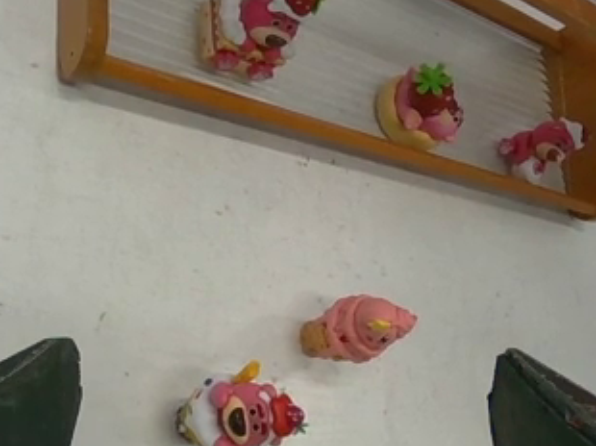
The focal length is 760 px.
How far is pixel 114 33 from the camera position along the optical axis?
1.414 feet

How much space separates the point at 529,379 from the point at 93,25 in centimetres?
31.5

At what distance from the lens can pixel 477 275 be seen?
1.887 ft

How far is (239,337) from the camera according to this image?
421 millimetres

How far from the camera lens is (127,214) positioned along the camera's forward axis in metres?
0.402

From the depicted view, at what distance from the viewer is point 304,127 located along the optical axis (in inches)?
18.64

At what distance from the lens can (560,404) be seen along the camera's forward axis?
0.355 ft

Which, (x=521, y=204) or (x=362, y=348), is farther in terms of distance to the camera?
(x=521, y=204)

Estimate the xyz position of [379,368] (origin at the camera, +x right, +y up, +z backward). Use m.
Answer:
(0.053, -0.094, -0.481)

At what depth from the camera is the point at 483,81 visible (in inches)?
25.89

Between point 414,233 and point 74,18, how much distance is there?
272 millimetres

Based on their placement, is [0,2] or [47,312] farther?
[0,2]

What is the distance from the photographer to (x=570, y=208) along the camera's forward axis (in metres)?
0.646

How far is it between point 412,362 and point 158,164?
0.699ft

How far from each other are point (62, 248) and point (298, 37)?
238 mm

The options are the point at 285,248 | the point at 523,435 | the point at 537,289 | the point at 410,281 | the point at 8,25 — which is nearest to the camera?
the point at 523,435

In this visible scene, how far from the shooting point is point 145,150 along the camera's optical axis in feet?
1.381

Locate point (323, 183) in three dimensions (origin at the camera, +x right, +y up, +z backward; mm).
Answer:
(17, 25, -501)

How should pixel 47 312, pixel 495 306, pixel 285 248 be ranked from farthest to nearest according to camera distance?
pixel 495 306 > pixel 285 248 > pixel 47 312

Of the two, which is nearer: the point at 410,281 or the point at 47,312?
the point at 47,312

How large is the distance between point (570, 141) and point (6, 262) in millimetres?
440

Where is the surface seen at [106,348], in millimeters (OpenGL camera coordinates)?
(-94, -62, -371)
